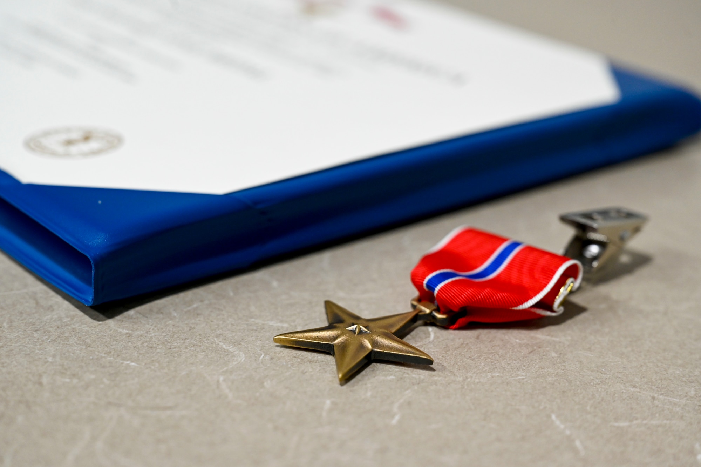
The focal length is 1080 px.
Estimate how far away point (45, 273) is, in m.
0.28
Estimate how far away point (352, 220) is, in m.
0.32
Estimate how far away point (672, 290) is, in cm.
31.2
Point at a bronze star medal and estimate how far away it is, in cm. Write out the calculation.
Pixel: (358, 339)
Opposite edges: (275, 337), (432, 359)
Apparent size = sqrt((432 - 275)**2 + (359 - 337)**2) = 159 px
True size ~ 3.9 cm
Distance from the camera = focal length * true size / apparent size = 1080 * 3.9 / 159 = 26.5 cm
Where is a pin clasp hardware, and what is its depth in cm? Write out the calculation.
Pixel: (600, 235)
Opposite edges: (567, 257), (638, 212)
Apparent size = sqrt((638 - 567)**2 + (257 - 212)**2) = 84 px
True size ~ 2.4 cm
Distance from the camera = focal length * true size / apparent size = 1080 * 2.4 / 84 = 30.9 cm
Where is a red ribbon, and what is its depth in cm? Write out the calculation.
Pixel: (492, 278)
Opposite edges: (411, 272), (578, 283)
Apparent size = sqrt((578 - 411)**2 + (283 - 272)**2) = 167 px
True size ~ 4.4 cm
Distance from the camera = focal length * true size / apparent size = 1080 * 4.4 / 167 = 28.5 cm
